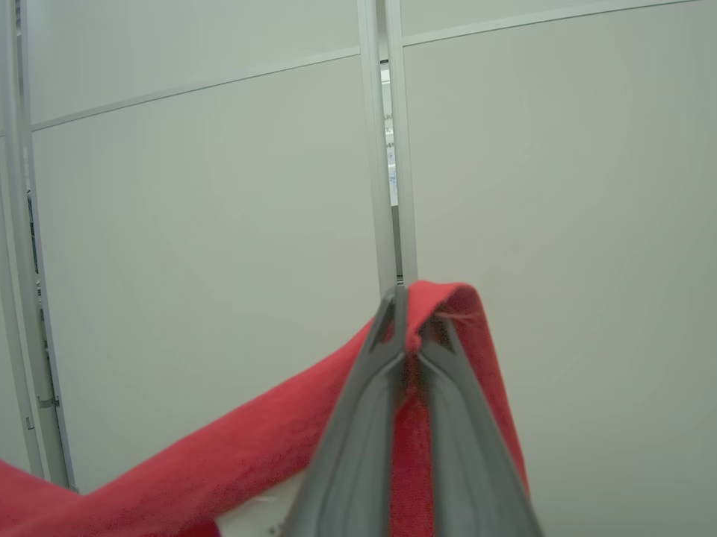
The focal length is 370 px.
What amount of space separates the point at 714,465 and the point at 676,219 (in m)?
0.453

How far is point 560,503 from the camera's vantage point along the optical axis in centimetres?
67.4

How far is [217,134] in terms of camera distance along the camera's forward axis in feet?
2.771

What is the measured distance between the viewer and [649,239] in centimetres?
61.3

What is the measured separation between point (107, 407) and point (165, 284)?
1.292ft

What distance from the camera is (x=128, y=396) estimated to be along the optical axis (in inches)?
38.92

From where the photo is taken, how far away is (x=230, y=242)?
2.790ft

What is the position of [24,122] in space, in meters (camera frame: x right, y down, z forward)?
(-0.864, -0.379, 1.011)

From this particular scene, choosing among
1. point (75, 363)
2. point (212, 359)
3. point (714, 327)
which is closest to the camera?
point (714, 327)

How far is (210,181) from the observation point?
0.855 m

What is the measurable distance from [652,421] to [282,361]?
0.748 metres

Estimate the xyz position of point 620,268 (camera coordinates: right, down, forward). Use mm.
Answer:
(484, 1, 631)

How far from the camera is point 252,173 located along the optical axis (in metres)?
0.823

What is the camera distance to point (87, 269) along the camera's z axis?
3.214 feet

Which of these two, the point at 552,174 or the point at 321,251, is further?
the point at 321,251

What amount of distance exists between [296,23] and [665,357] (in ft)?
3.213

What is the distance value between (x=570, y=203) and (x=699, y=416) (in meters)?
0.452

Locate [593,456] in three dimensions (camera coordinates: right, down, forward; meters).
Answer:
(0.448, 0.361, 0.653)

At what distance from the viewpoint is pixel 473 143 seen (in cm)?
71.2

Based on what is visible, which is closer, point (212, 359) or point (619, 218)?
point (619, 218)

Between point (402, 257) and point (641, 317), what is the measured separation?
461 millimetres

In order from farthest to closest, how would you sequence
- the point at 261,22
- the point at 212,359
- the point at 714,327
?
the point at 212,359
the point at 261,22
the point at 714,327
